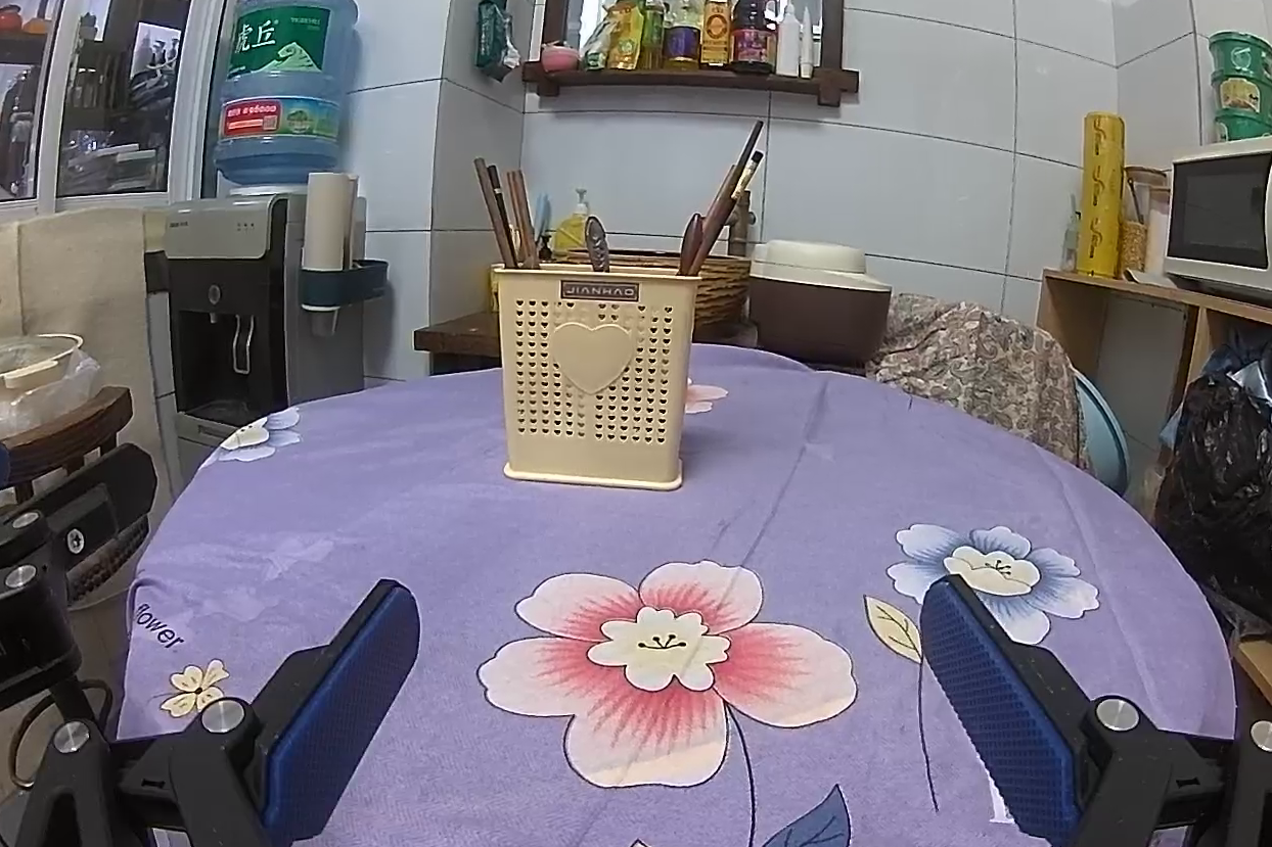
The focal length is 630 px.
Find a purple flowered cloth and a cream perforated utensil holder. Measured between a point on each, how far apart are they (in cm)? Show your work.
Purple flowered cloth: pixel (666, 805), depth ≈ 18.7 cm
Cream perforated utensil holder: pixel (597, 348), depth ≈ 42.7 cm
Offset across the image ≈ 18.4 cm
Depth offset = 42.7 - 18.7 = 24.0 cm
Total distance = √(offset across the image² + depth offset²) = √(18.4² + 24.0²) = 30.2 cm
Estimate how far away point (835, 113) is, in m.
1.290
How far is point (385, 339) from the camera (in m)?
1.165
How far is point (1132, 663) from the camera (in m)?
0.244
